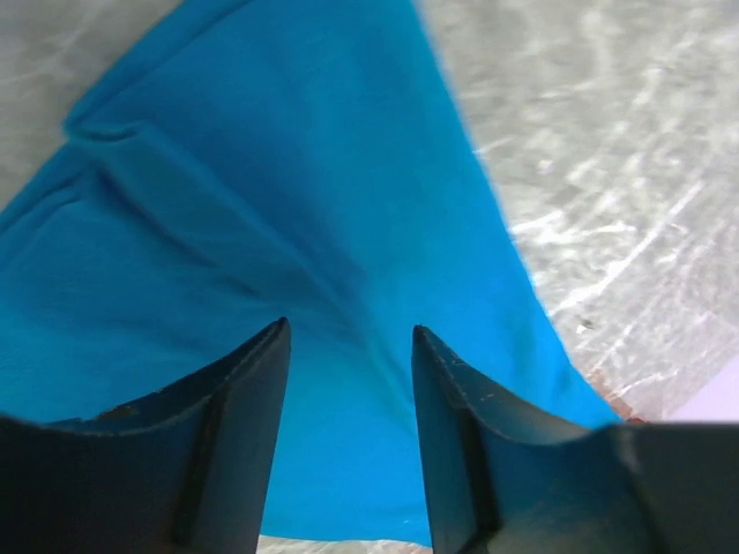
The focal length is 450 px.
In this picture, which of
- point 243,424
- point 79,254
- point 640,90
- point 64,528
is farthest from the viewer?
point 640,90

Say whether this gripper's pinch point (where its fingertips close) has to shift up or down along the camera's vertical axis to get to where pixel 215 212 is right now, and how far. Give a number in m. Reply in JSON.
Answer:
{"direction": "up", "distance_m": 0.037}

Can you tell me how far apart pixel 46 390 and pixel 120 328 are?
0.099ft

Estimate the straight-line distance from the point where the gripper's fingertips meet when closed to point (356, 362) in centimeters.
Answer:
6.6

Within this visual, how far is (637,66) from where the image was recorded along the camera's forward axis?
0.199 metres

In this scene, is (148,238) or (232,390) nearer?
(232,390)

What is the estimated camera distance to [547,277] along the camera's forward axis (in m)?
0.267

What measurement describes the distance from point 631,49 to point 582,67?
0.095 feet

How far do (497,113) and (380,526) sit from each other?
1.005 feet

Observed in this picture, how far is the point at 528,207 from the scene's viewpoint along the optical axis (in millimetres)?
217

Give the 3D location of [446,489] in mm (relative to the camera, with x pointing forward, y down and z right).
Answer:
(86, 40, 15)

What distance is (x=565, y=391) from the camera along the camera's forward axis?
37.6cm

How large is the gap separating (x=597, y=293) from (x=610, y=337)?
8.9cm

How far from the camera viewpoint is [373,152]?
15.0cm

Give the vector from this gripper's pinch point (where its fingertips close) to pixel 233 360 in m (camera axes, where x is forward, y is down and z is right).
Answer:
(-0.042, 0.001, -0.026)

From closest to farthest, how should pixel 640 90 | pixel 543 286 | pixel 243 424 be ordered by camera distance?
pixel 243 424 < pixel 640 90 < pixel 543 286

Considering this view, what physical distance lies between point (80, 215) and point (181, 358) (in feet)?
0.204

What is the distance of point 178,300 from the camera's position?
0.143 meters

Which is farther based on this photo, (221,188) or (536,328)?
(536,328)

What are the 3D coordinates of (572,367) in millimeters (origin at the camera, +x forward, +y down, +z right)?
(361, 70, 164)

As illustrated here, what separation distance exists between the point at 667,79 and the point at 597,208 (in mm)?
69

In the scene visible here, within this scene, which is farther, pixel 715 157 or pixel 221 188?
pixel 715 157

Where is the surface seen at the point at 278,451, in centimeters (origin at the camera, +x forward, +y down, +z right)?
(22.5, 8.6, -4.4)

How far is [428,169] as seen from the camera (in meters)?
0.166

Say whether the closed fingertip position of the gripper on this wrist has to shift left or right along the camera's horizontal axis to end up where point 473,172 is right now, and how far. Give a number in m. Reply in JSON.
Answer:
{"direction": "right", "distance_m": 0.048}

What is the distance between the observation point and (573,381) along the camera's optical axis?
377mm

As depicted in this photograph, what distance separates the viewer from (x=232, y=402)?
88 mm
